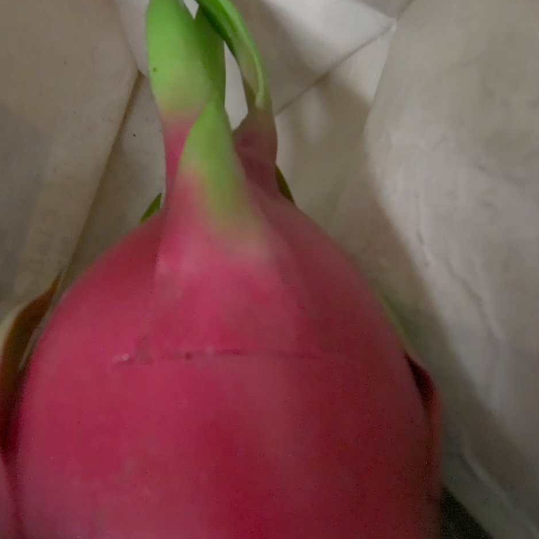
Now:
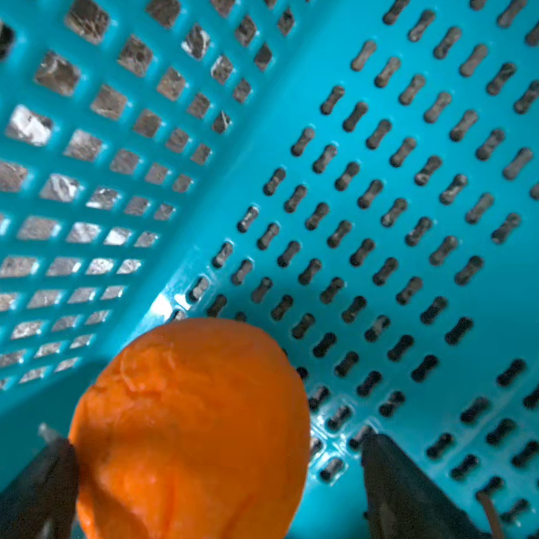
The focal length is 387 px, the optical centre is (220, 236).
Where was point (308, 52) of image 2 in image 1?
out of view
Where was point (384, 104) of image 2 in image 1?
out of view
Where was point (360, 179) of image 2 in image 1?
out of view
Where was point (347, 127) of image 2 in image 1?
out of view
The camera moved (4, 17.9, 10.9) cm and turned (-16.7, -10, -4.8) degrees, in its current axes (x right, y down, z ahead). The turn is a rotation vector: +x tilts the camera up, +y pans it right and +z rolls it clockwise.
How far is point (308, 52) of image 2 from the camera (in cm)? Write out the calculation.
Same point in image 1: out of view, so can't triangulate
Depth by eye ~ 12.4 cm
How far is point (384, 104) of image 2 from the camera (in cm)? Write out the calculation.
Same point in image 1: out of view, so can't triangulate
Depth by eye ~ 12.0 cm
